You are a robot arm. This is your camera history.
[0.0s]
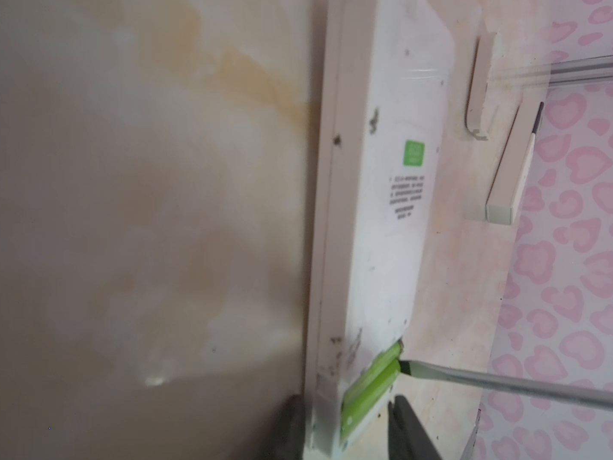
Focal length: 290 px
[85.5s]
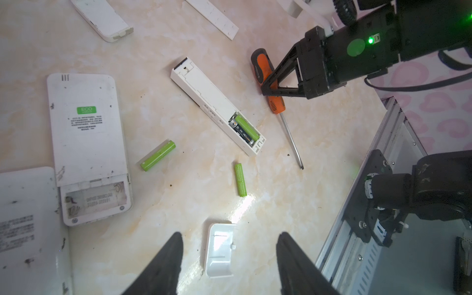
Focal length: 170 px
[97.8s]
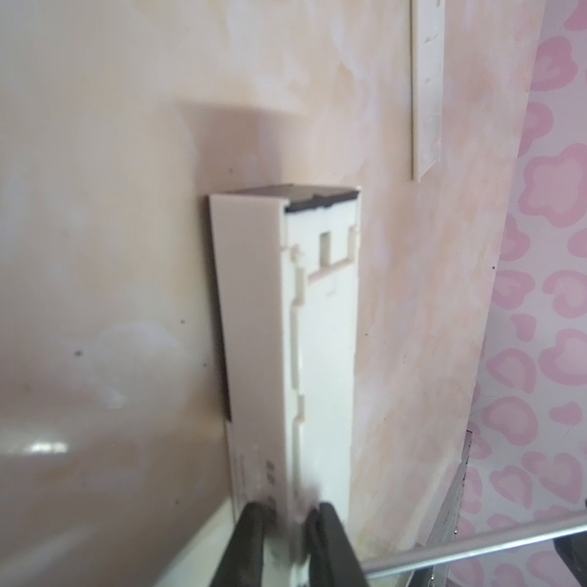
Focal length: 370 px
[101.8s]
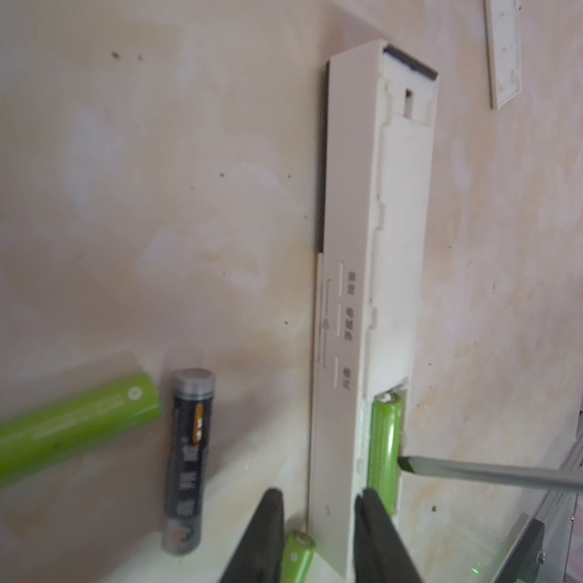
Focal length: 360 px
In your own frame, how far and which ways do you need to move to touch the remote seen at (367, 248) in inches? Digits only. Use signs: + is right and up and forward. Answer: (+0.6, +2.2, +1.4)
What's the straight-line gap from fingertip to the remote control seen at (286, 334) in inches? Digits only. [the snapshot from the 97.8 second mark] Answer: 2.0
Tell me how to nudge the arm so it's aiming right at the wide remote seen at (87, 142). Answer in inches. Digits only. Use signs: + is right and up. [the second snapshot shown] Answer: (-5.3, +0.8)
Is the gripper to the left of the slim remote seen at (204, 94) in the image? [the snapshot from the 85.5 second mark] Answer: Nope
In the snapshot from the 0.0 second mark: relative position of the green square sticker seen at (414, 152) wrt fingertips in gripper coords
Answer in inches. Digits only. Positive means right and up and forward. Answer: (+0.9, +2.9, +1.1)
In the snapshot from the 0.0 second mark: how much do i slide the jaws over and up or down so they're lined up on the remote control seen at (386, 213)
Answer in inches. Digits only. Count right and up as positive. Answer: (+0.5, +2.3)
